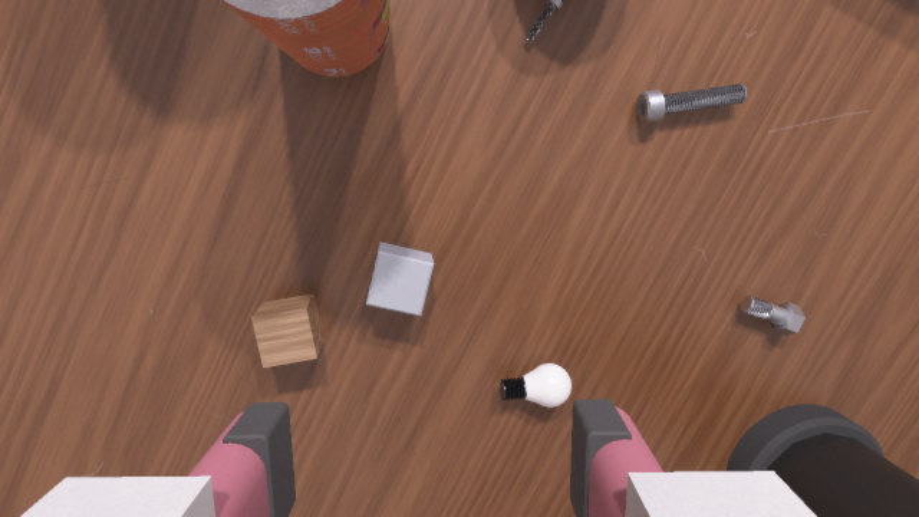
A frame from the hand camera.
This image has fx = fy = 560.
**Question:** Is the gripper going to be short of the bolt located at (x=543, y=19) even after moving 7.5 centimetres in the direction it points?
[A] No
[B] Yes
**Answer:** [B]

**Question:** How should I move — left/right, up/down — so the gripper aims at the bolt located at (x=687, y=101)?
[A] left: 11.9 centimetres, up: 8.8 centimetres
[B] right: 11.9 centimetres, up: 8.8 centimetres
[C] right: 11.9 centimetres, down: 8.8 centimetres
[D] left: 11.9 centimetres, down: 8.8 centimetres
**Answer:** [B]

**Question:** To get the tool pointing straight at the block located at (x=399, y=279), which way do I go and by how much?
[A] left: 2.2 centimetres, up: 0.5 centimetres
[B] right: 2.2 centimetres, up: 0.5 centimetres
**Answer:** [A]

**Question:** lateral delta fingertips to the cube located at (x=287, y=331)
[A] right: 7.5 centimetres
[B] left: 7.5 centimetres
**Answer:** [B]

